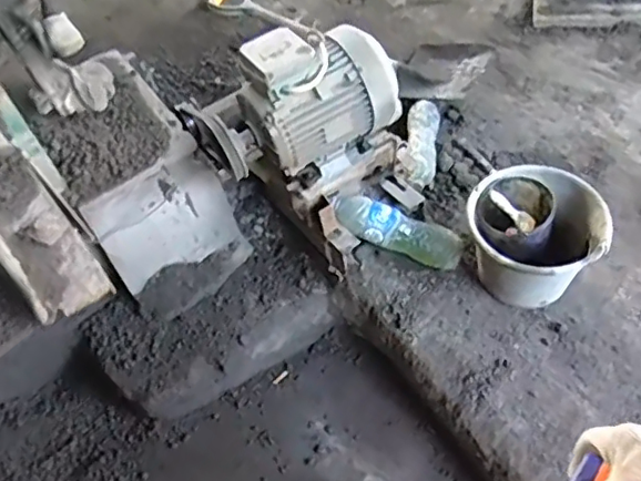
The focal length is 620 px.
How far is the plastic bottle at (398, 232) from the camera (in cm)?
135.5
